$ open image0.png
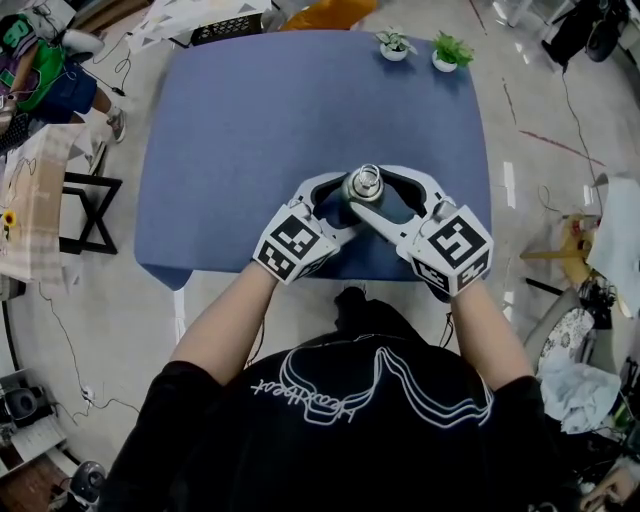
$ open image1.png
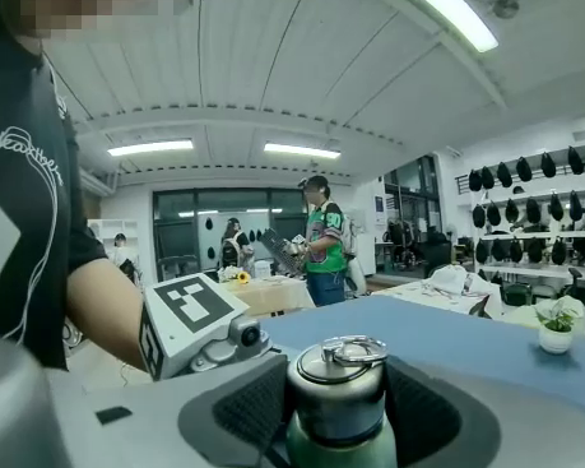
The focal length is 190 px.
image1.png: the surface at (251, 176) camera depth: 4.38 m
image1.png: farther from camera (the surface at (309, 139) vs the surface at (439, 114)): The surface at (309, 139)
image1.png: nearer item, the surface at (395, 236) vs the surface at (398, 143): The surface at (398, 143)
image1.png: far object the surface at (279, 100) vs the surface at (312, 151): The surface at (312, 151)
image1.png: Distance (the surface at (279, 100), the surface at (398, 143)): 2.25 m
